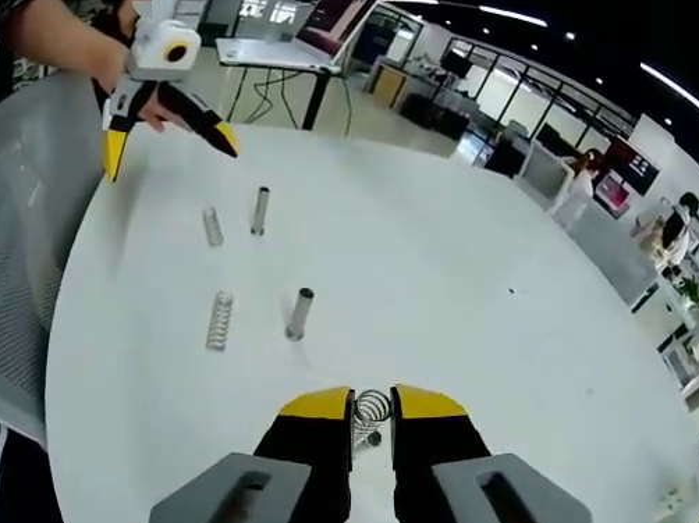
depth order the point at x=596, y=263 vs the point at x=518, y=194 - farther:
The point at x=518, y=194.
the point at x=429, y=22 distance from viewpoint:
168.2 inches.
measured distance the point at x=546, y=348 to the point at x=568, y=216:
28.2 inches.
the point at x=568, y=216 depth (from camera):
31.7 inches.
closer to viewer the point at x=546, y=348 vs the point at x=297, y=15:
The point at x=546, y=348.
